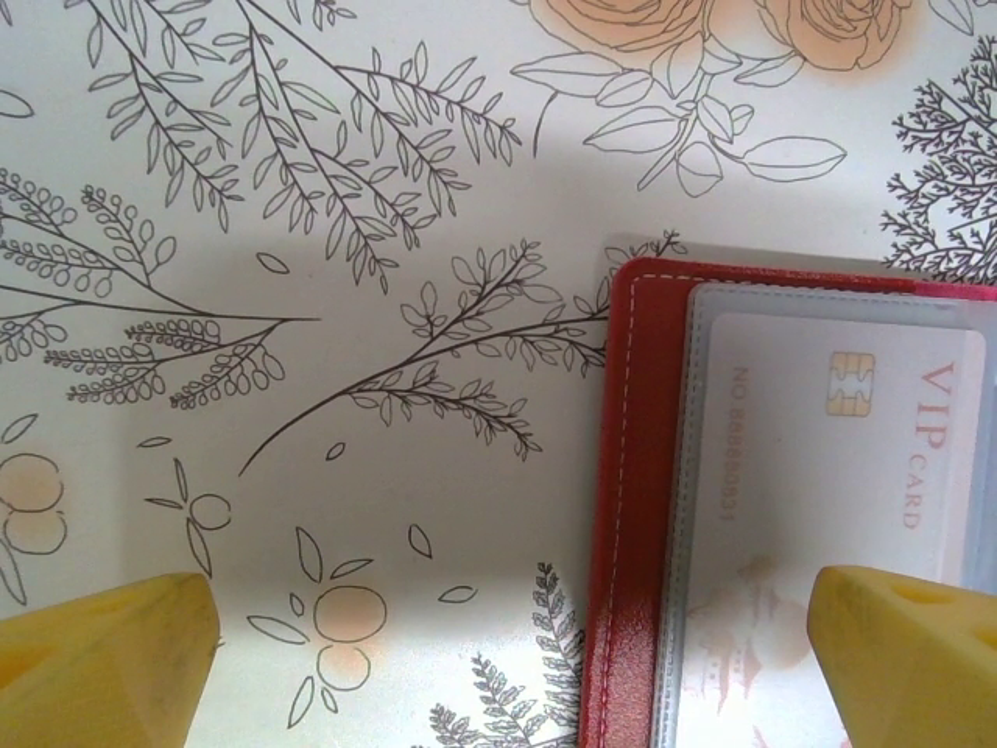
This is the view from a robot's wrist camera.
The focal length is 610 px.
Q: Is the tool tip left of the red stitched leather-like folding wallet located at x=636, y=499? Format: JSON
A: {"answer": true}
